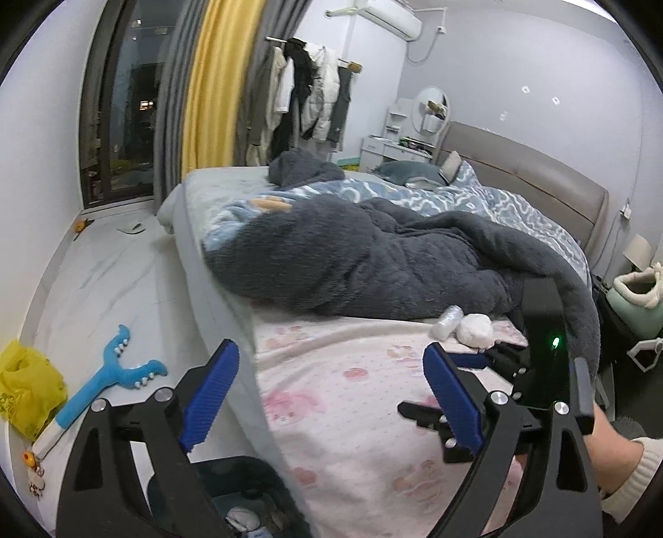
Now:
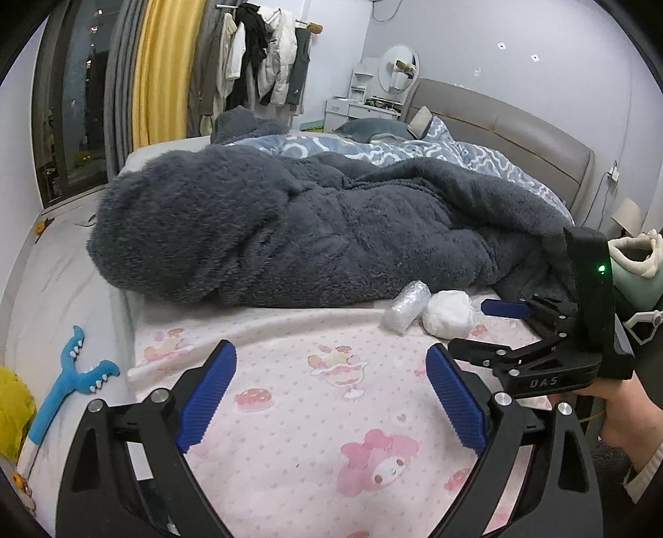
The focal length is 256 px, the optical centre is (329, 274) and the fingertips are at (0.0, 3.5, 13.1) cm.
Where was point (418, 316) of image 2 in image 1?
[454, 330]
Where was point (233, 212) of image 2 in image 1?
[348, 249]
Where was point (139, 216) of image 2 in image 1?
[290, 244]
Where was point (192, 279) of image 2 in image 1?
[315, 292]
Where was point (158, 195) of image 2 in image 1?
[303, 232]
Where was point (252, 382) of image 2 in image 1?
[353, 363]
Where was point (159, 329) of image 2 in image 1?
[279, 326]
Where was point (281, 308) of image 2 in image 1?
[366, 318]
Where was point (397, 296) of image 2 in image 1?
[441, 315]
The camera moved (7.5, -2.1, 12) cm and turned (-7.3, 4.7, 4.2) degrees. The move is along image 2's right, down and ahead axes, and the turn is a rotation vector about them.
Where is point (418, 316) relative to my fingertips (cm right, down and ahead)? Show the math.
In image 1: (454, 330)
Lens distortion: too large to triangulate
Estimated depth: about 29.8 cm
Right of the camera: about 11.0 cm
Down from the camera: about 5.1 cm
From the fingertips = (right, down, depth) - fingertips = (11.0, 5.1, 29.8) - (0.0, 3.5, 13.1) = (11.0, 1.6, 16.7) cm
Between the fingers? no
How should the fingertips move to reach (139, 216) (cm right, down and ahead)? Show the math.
In image 1: (290, 244)
Lens distortion: too large to triangulate
Estimated depth: about 15.3 cm
Right of the camera: about -14.7 cm
Down from the camera: about -4.5 cm
From the fingertips = (right, down, depth) - fingertips = (-14.7, -4.5, 15.3) - (0.0, 3.5, 13.1) = (-14.7, -8.0, 2.2) cm
Between the fingers? no
